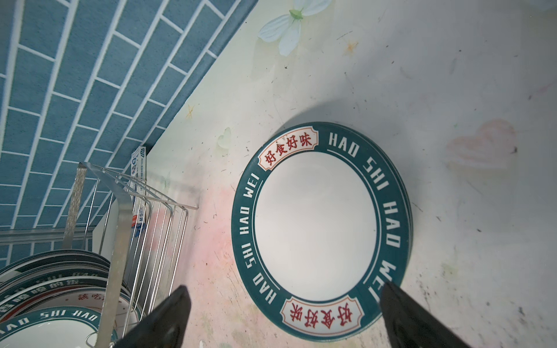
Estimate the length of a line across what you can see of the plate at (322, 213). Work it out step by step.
Physical size ≈ 17.9 cm
Opposite edges: (231, 231), (412, 231)
Size in the image = 412 - 231 = 181 px
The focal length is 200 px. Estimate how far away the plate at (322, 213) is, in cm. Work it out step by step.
Distance from the camera = focal length · physical size / size in the image = 200 · 17.9 / 181 = 19.8 cm
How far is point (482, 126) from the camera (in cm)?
14.1
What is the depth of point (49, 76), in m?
0.320
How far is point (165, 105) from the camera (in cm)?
43.7
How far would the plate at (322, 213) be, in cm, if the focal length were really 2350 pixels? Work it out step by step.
Distance from the camera = focal length · physical size / size in the image = 2350 · 17.9 / 181 = 232.4 cm
